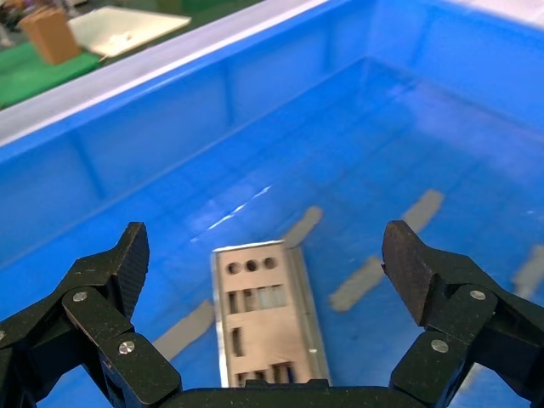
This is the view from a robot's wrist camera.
What is the Euclidean distance between the point at (444,93) and the point at (406,381)? I need it in inches. A rough figure will do. Leave out the unit.

13

Could you estimate how far the point at (224,326) is from the camera? I need it in inches. A rough figure will do. Leave out the unit.

7

How far into the scene is the point at (444,93), counting from the camera? I need it in inches. A rough figure will do. Leave out the unit.

14

Give the 3D distance separating the point at (488,126) and the point at (224,326). I need it in inches. A rough figure will do. Leave out the unit.

11

Relative to the camera, is the point at (71,345) nearer than the point at (406,381)? True or false?

false

Estimate the distance from the camera to the point at (488,126). I need it in inches. A rough figure will do. Leave out the unit.

13

If you measured straight from the point at (329,180) to the point at (71,345) with a ruler, what would you get? I need it in inches. A rough figure will do. Leave out the unit.

8

